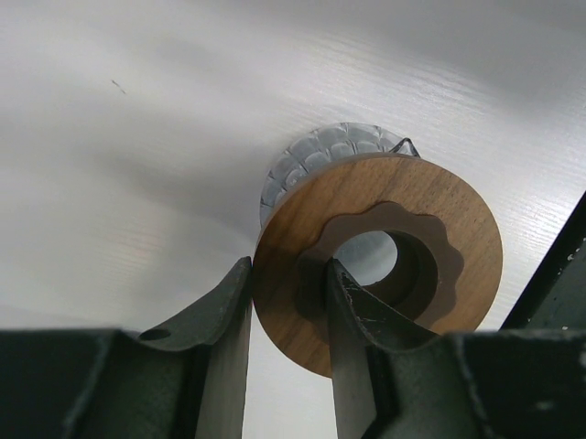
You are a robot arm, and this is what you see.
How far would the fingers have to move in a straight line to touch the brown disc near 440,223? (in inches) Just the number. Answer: 2.4
